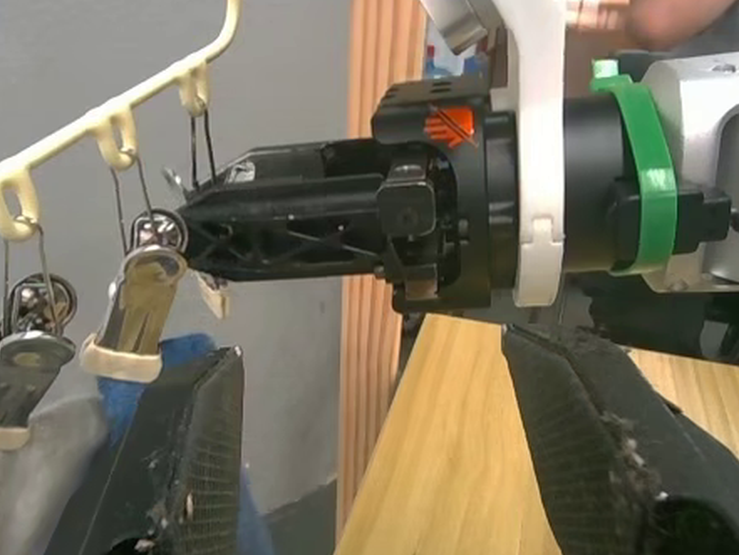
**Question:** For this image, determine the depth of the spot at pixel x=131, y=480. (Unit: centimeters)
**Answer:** That's 6.7 cm.

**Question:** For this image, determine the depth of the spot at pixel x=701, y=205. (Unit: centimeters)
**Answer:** That's 15.2 cm.

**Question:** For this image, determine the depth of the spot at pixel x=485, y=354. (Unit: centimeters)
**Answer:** That's 52.0 cm.

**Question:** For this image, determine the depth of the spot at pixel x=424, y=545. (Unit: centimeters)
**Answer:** That's 34.8 cm.

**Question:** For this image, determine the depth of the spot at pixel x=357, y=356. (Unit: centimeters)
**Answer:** That's 47.9 cm.

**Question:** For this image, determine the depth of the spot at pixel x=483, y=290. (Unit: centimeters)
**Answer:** That's 16.5 cm.

